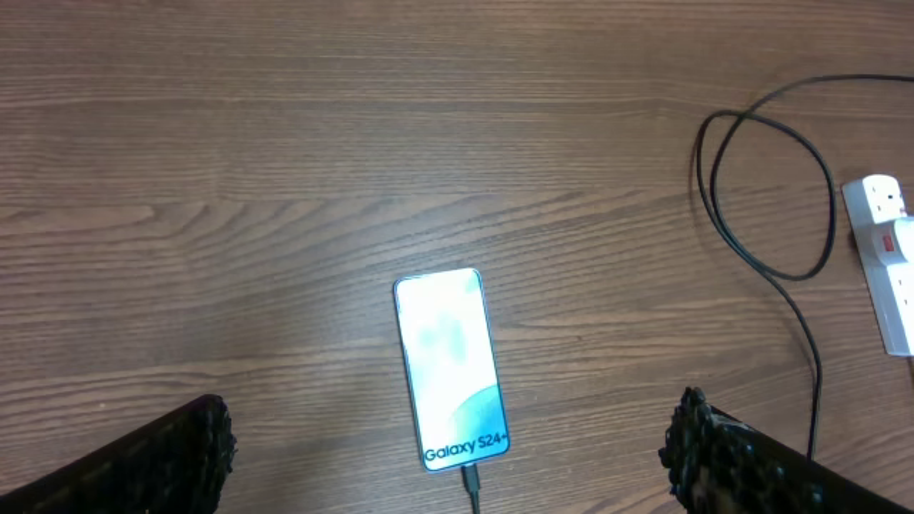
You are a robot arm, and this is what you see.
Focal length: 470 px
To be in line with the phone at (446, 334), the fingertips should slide one centimetre left.
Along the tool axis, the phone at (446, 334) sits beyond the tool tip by twenty-five centimetres.
